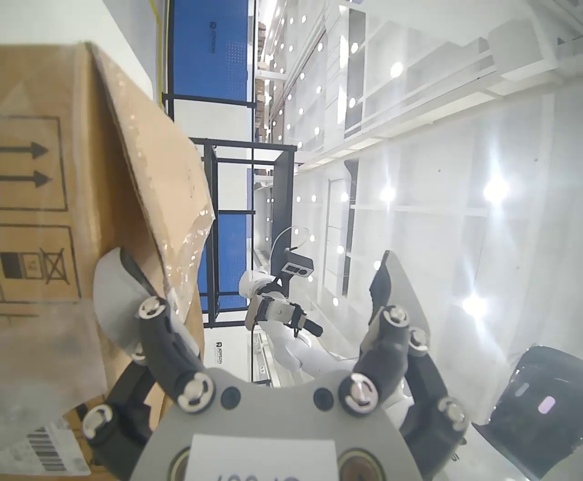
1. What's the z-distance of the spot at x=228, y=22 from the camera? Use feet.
~8.0 ft.
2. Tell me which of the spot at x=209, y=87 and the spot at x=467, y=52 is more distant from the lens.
The spot at x=467, y=52.
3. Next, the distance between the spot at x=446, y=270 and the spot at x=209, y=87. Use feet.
~15.5 ft.
